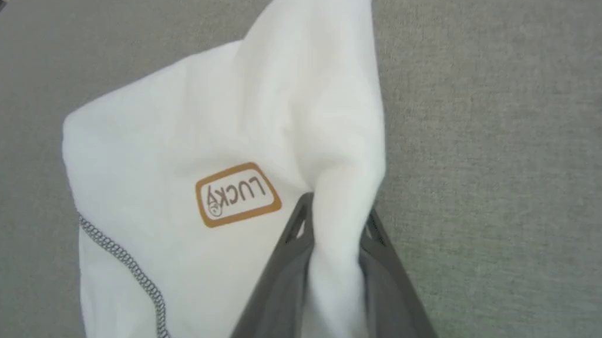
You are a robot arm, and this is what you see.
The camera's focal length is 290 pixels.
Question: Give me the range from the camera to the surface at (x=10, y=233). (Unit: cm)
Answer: Around 21.8 centimetres.

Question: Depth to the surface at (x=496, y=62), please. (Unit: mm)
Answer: Around 137 millimetres.

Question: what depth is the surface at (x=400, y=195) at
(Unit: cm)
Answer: Around 12.8 centimetres.

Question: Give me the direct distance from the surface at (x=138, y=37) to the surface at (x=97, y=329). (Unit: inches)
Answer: Around 7.9 inches.

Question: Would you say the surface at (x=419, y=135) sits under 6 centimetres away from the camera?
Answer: Nope.

